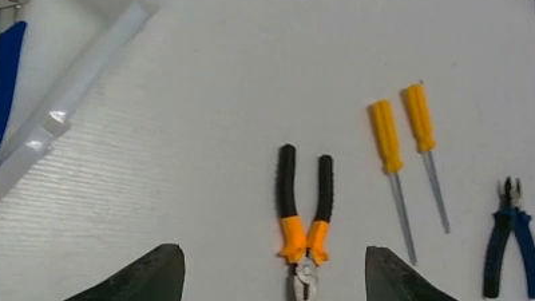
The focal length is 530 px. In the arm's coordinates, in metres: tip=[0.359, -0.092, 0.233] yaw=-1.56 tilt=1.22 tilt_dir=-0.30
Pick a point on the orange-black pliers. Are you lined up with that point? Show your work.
Orange-black pliers: pixel (302, 241)
Spot straight below the gripper: (52, 287)
Error right in the image ≈ 0.179 m
Error up in the image ≈ 0.043 m
Image right, in the arm's axes = (cos(yaw), sin(yaw)) = (cos(-1.56), sin(-1.56)) = (0.011, -1.000)
Image up, in the arm's axes = (-sin(yaw), cos(yaw)) = (1.000, 0.011)
Move = error right * image right + error up * image up = 0.179 * (0.011, -1.000) + 0.043 * (1.000, 0.011) = (0.045, -0.179) m
Goal = tip + move = (0.359, -0.092) + (0.045, -0.179) = (0.404, -0.271) m
Distance to move = sqrt(0.045^2 + (-0.179)^2) = 0.185 m
Lined up (within 0.02 m)? 0.185 >= 0.02, so no
